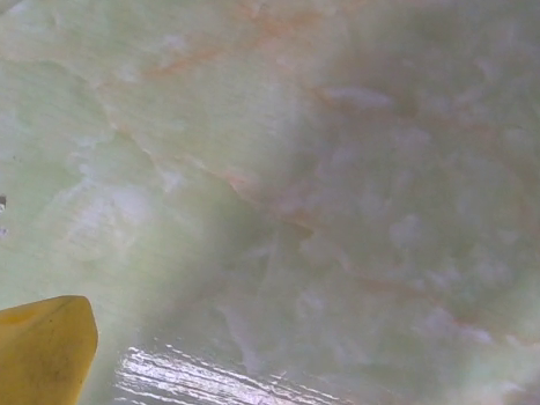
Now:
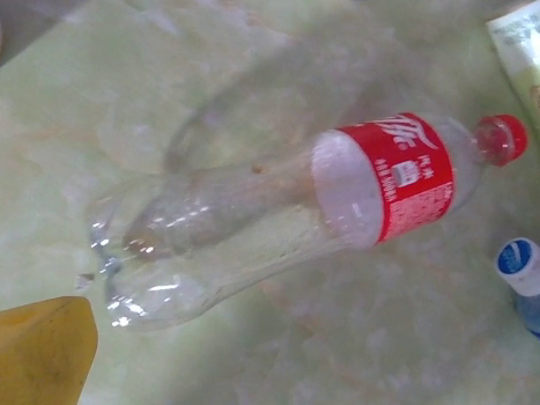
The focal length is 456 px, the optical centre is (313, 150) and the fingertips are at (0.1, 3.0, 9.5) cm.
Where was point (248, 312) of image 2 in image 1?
[218, 217]
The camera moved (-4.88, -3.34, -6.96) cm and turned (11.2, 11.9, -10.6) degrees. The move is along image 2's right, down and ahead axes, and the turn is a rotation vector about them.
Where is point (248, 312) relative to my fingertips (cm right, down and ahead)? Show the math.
Same point in image 1: (218, 217)
Lens distortion: small
Corrected for the turn = (218, 217) rotated by (-11.2, -11.9, 10.6) degrees = (85, 290)
Shift in x = 85 − 248 = -163 px
Pixels from centre = 85 − 313 = -228 px
Depth = (focal length × move right − pixels from centre × move ahead) / shift = (456 × (-4.88) − (-228) × (-6.96)) / (-163) = (-2225.28 − 1586.88) / (-163) = -3812.16 / (-163) = 23.4 cm
Right of the camera = (x − centre x) × depth / focal length = (248 − 313) × 23.4 / 456 = -3.3 cm
Down from the camera = (y − centre y) × depth / focal length = (312 − 150) × 23.4 / 456 = 8.3 cm
Offset = (right, down, depth) − fingertips = (-3.3, 8.3, 23.4) − (0.1, 3.0, 9.5) = (-3.4, 5.3, 13.9) cm
Between the fingers? no
